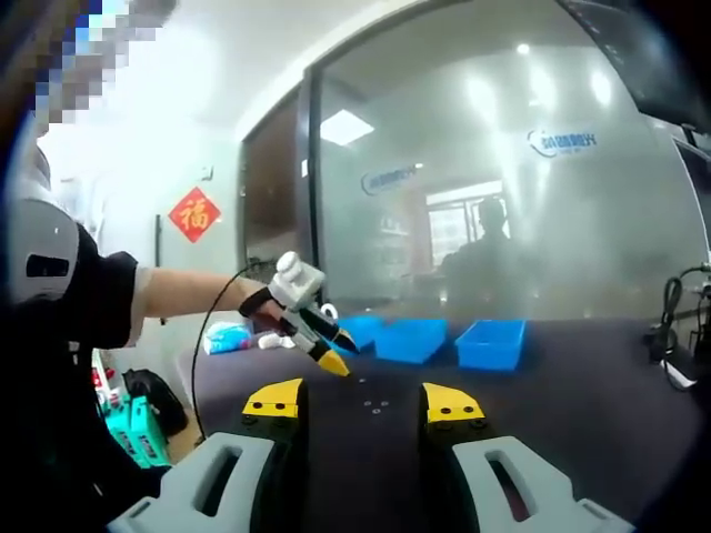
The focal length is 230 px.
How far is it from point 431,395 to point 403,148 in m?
0.847

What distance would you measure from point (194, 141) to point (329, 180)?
1.489m

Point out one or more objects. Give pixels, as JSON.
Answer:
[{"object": "cable", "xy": [673, 334]}, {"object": "frosted glass wall", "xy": [500, 200]}]

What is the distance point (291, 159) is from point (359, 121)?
60.4 centimetres

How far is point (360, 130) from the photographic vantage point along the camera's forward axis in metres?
0.877

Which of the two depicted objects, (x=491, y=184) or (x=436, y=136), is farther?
(x=436, y=136)

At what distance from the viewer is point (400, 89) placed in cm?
72.3

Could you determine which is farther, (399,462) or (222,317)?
(222,317)

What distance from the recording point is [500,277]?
2.000 feet

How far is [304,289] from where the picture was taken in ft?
1.101

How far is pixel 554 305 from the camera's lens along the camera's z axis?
0.509 m

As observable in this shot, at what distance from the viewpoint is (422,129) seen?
2.289 ft

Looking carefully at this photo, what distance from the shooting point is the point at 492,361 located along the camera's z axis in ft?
1.112

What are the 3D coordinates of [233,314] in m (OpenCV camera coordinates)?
(-1.061, 0.327, 1.632)

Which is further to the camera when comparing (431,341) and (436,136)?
(436,136)

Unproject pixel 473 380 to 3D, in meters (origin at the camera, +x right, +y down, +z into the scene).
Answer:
(0.167, 0.169, 0.319)

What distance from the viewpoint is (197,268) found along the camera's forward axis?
1.430m

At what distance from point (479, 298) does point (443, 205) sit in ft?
1.005
